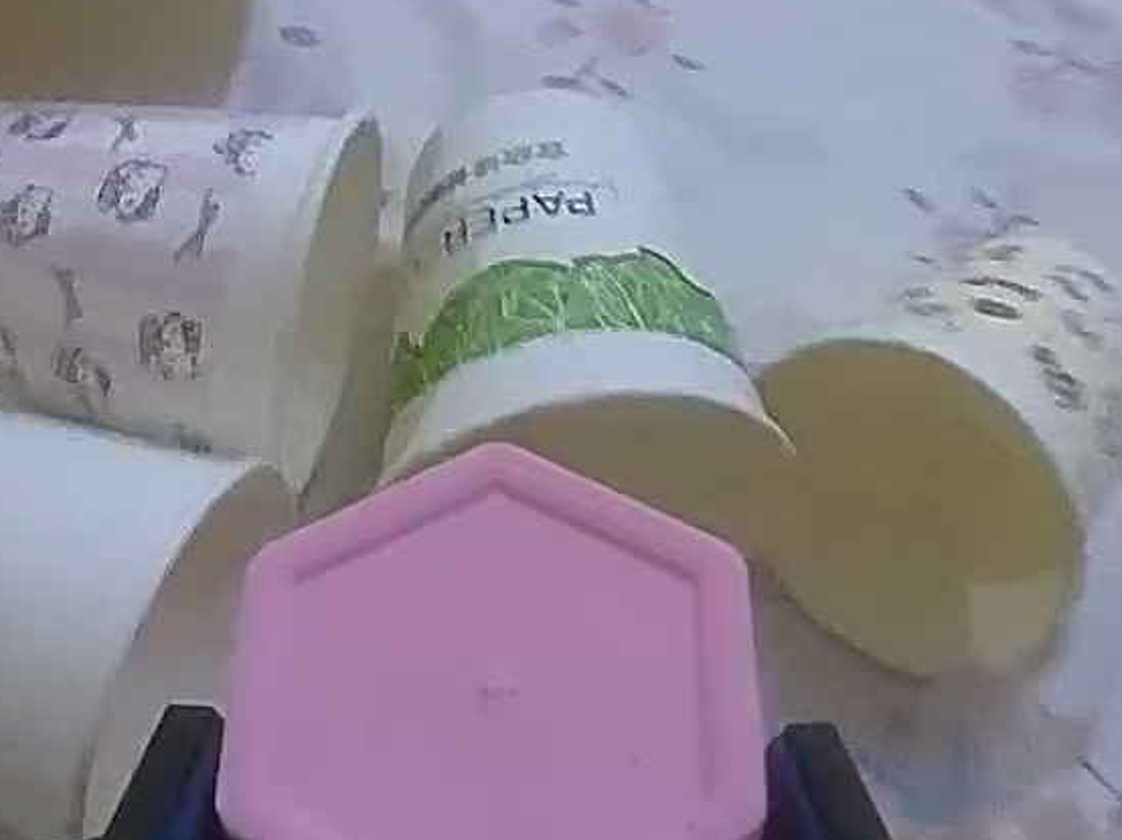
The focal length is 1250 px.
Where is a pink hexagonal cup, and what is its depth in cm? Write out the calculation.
Position in the image: (493, 764)
Opposite edges: (219, 787), (764, 787)
Span in the image = 764 - 219 = 545 px
Physical span ≈ 4.5 cm
Distance = focal length · physical span / span in the image = 1250 · 4.5 / 545 = 10.3 cm
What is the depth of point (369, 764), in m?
0.100
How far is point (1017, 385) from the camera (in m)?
0.190
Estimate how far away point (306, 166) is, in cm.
19.3
